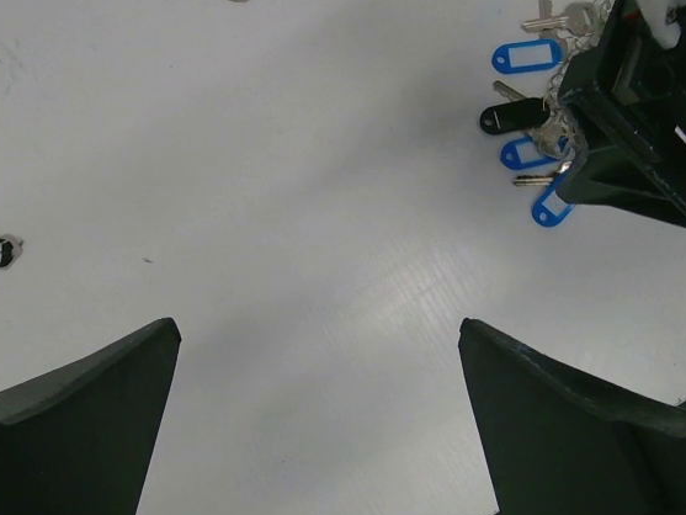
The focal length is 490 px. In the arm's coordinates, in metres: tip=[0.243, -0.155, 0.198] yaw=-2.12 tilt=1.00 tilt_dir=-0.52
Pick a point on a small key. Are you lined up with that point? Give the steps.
Small key: at (578, 19)
Where the gripper would land if lowered vertically: (336, 327)
Offset right in the image ≈ 0.180 m
Offset up in the image ≈ 0.224 m
Image right, in the arm's axes = (cos(yaw), sin(yaw)) = (cos(-2.12), sin(-2.12)) = (-0.522, -0.853)
Image up, in the arm's axes = (-sin(yaw), cos(yaw)) = (0.853, -0.522)
Move = offset right * image right + offset up * image up = 0.180 * (-0.522, -0.853) + 0.224 * (0.853, -0.522) = (0.097, -0.270) m
Target = tip + move = (0.243, -0.155) + (0.097, -0.270) = (0.340, -0.425) m
Distance to move = sqrt(0.097^2 + (-0.270)^2) = 0.287 m
Lined up (within 0.02 m)? 0.287 >= 0.02, so no
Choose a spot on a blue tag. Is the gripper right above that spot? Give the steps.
Blue tag: at (542, 54)
Where the gripper would land if lowered vertically: (336, 327)
Offset right in the image ≈ 0.152 m
Offset up in the image ≈ 0.196 m
Image right, in the arm's axes = (cos(yaw), sin(yaw)) = (cos(-2.12), sin(-2.12)) = (-0.522, -0.853)
Image up, in the arm's axes = (-sin(yaw), cos(yaw)) = (0.853, -0.522)
Move = offset right * image right + offset up * image up = 0.152 * (-0.522, -0.853) + 0.196 * (0.853, -0.522) = (0.088, -0.232) m
Target = tip + move = (0.243, -0.155) + (0.088, -0.232) = (0.331, -0.387) m
Distance to move = sqrt(0.088^2 + (-0.232)^2) = 0.248 m
Lined up (within 0.02 m)? 0.248 >= 0.02, so no
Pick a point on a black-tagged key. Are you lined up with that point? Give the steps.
Black-tagged key: at (528, 113)
Where the gripper would land if lowered vertically: (336, 327)
Offset right in the image ≈ 0.139 m
Offset up in the image ≈ 0.151 m
Image right, in the arm's axes = (cos(yaw), sin(yaw)) = (cos(-2.12), sin(-2.12)) = (-0.522, -0.853)
Image up, in the arm's axes = (-sin(yaw), cos(yaw)) = (0.853, -0.522)
Move = offset right * image right + offset up * image up = 0.139 * (-0.522, -0.853) + 0.151 * (0.853, -0.522) = (0.056, -0.197) m
Target = tip + move = (0.243, -0.155) + (0.056, -0.197) = (0.299, -0.352) m
Distance to move = sqrt(0.056^2 + (-0.197)^2) = 0.205 m
Lined up (within 0.02 m)? 0.205 >= 0.02, so no
